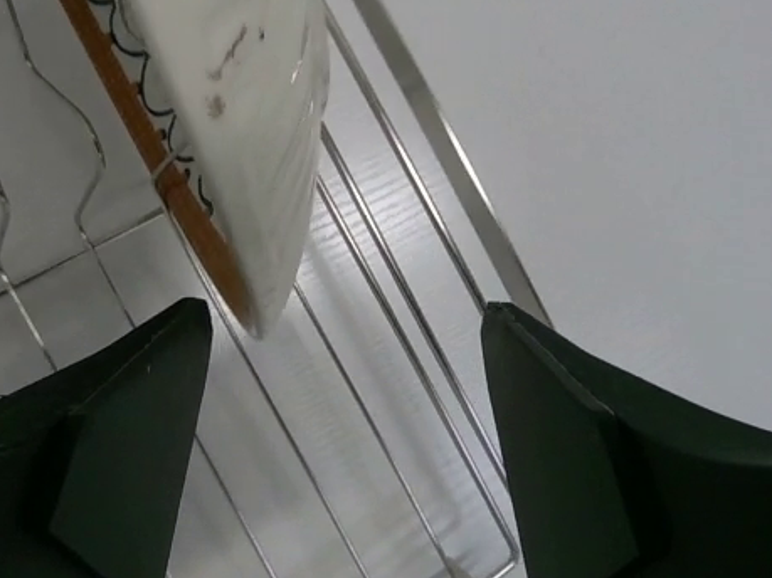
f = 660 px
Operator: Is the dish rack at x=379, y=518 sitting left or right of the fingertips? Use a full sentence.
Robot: From the hand's current position, the dish rack is to the right.
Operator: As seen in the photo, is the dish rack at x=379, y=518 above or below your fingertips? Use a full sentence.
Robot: The dish rack at x=379, y=518 appears below the fingertips in the photo.
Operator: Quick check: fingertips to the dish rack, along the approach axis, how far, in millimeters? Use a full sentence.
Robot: To be level with the dish rack, the gripper must still advance 7 mm.
